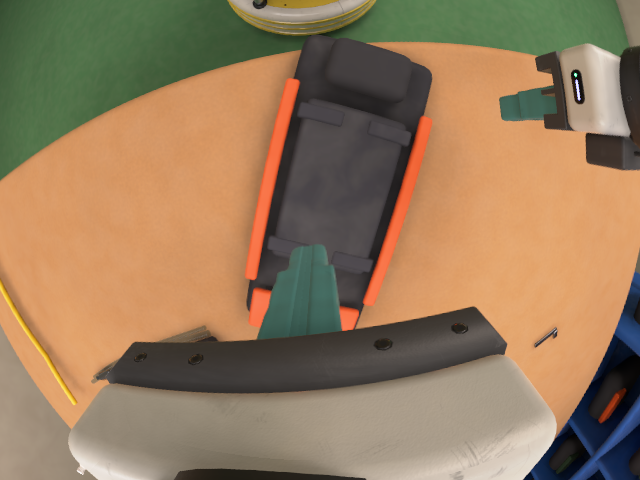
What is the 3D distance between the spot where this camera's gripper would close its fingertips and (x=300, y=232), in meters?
0.11

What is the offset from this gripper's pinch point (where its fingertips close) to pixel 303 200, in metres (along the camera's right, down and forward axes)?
(-0.011, -0.054, 0.095)

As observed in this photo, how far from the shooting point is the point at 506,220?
13.17 inches

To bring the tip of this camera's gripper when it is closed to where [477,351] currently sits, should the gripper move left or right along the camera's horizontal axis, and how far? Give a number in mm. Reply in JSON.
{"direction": "right", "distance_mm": 42}

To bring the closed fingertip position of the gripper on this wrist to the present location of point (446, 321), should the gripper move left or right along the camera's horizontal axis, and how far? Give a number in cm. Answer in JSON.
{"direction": "right", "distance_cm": 4.0}

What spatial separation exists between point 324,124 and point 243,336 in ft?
1.02

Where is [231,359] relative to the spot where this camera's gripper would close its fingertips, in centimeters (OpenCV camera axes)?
(-1.7, 1.7, -11.8)

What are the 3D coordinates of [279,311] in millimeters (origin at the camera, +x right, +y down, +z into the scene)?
(-16, 28, 107)

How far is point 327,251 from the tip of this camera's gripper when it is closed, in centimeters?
11.2

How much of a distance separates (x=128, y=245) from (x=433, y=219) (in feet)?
1.40

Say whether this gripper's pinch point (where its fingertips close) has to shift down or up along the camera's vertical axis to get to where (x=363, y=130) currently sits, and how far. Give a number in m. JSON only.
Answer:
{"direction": "up", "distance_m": 0.122}

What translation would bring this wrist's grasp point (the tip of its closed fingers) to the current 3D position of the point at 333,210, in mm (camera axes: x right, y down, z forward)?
(20, -45, 98)

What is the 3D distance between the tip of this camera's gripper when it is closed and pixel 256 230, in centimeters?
12.3

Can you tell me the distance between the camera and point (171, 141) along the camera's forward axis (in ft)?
0.99

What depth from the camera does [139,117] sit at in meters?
0.29

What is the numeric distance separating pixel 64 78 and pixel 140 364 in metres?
1.70

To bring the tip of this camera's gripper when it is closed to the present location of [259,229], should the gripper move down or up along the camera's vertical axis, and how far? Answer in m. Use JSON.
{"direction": "up", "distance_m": 0.026}

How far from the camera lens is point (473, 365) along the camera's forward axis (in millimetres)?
50

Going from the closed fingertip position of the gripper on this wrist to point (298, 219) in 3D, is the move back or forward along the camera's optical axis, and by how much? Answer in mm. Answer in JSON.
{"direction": "forward", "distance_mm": 101}

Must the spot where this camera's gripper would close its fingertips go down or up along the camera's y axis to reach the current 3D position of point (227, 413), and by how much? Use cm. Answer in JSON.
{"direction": "down", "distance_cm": 2.1}
